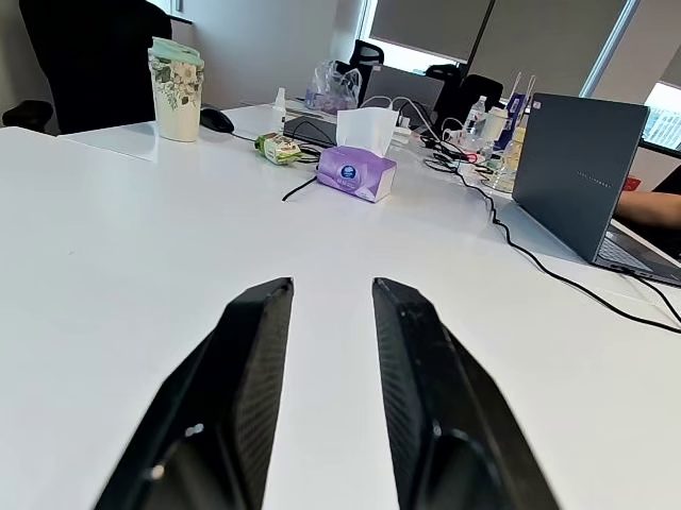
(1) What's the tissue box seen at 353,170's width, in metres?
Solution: 0.08 m
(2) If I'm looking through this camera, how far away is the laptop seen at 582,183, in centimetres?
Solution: 55 cm
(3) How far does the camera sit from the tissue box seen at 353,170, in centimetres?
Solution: 56 cm
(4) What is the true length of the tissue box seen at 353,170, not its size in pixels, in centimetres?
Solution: 14 cm
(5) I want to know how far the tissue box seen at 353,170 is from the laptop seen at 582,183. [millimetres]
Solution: 388 mm
